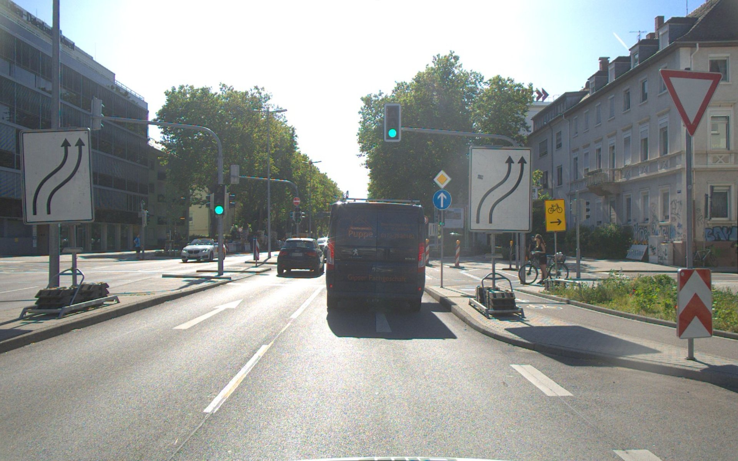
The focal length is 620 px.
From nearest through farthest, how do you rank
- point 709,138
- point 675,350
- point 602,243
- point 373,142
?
point 675,350
point 709,138
point 602,243
point 373,142

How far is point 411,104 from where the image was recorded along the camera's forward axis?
6231cm

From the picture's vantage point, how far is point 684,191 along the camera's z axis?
112ft

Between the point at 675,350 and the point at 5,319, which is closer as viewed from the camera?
the point at 675,350

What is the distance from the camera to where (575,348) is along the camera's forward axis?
8.06 m

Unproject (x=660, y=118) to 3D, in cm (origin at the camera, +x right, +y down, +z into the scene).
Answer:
(1683, -608, 3658)

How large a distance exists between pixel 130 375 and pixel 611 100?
4355cm

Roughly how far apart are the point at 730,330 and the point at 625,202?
3400 cm

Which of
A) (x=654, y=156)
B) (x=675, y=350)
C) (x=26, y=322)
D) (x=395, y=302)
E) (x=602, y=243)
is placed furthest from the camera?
(x=602, y=243)

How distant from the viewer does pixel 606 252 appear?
40.6 meters

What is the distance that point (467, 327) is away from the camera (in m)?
10.6

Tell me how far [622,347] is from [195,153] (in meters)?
65.9

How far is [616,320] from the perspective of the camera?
11660 millimetres

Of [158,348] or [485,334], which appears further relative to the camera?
[485,334]

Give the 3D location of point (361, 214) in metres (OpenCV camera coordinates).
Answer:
(-0.27, -0.24, 12.21)

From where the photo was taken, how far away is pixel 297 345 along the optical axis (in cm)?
849

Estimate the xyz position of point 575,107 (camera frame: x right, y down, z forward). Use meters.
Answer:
(16.13, -9.15, 49.96)

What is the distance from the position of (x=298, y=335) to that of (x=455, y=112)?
57100 millimetres

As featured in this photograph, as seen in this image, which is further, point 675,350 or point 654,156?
point 654,156

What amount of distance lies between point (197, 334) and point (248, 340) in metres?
1.05

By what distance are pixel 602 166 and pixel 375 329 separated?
39661 mm

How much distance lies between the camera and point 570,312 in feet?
42.4

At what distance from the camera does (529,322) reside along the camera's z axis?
10333 millimetres
